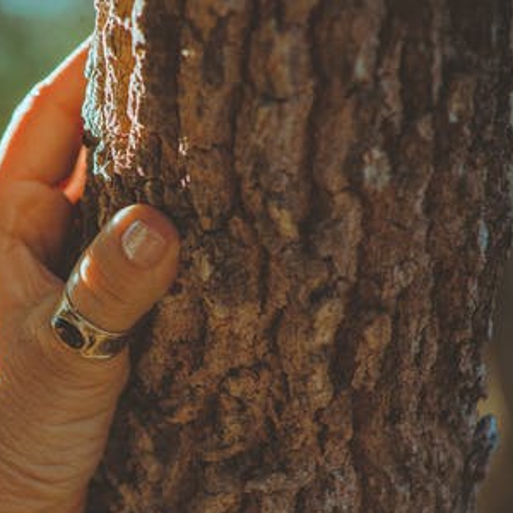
How far does the silver ring seen at (84, 332) lie from the point of view of this shot (centimetres)? -> 31.6 centimetres
Along the camera's optical axis, how much farther is the spot at (62, 223) than the spot at (462, 67) (centimetres)? -> 7.0 centimetres
Camera-to-spot at (284, 182) range (centimetres)? -> 29.3 centimetres
What's the camera depth reading for the spot at (317, 339) (centimetres)? -> 30.5 centimetres
Distance, the spot at (317, 339) to the silver ring seen at (84, 332) (centimetres)? -> 6.6 centimetres
Give an estimate of the distance between the spot at (62, 223) and the spot at (284, 182). Give it in centimetres. -> 8.9 centimetres
